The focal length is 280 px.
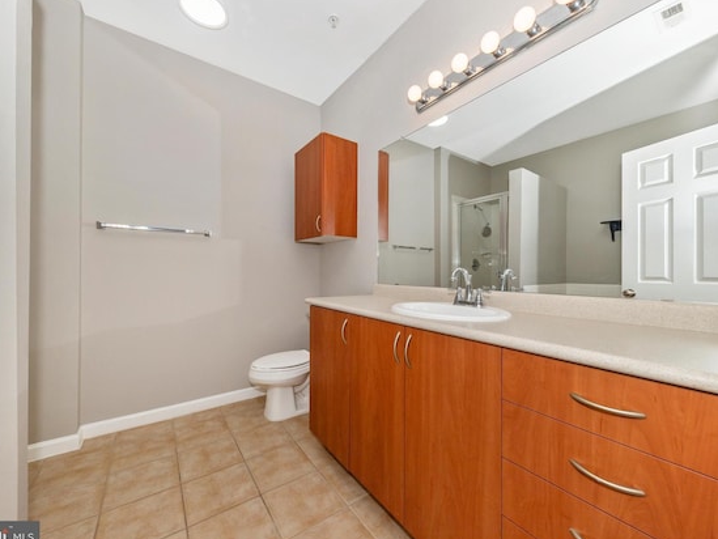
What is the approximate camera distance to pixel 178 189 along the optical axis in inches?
79.8

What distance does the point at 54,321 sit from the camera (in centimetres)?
167

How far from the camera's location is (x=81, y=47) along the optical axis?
177 cm

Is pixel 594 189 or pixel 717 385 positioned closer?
pixel 717 385

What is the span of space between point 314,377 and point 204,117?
6.61 feet

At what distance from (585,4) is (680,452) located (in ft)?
4.68

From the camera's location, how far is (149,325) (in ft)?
6.40

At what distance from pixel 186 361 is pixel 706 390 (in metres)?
2.48

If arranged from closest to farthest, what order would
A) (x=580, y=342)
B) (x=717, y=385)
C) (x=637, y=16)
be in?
(x=717, y=385), (x=580, y=342), (x=637, y=16)

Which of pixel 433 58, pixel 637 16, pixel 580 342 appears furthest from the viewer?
pixel 433 58

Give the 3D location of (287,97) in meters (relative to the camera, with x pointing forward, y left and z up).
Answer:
(2.47, 0.61, 1.48)

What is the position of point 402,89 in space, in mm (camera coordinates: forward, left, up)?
(1801, -281, 1145)

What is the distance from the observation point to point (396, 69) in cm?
183

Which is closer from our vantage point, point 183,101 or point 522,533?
point 522,533

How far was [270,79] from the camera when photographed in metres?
2.29

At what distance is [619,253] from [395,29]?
73.1 inches

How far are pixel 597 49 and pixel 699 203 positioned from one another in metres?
0.66

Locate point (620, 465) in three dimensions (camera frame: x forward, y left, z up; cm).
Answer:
(53, -51, -38)

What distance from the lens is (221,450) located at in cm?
164

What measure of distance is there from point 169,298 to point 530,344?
7.21ft

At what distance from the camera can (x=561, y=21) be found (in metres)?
1.08

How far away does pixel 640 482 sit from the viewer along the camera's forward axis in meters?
0.51

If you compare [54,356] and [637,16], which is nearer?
[637,16]
